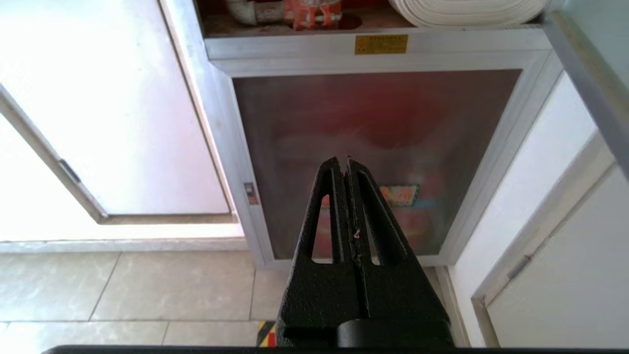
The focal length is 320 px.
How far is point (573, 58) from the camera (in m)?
0.469
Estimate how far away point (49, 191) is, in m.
1.119
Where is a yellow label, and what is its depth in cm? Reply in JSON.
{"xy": [387, 43], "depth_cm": 56.3}
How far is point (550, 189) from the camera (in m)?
0.628
